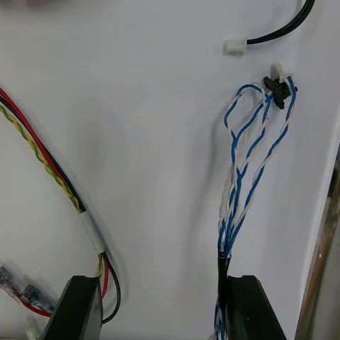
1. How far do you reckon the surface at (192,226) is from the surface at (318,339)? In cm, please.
8.8 centimetres
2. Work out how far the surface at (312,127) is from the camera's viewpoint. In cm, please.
12.6 centimetres
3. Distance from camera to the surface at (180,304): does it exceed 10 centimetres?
yes
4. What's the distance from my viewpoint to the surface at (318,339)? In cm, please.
15.2 centimetres
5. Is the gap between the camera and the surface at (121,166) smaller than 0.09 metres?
no
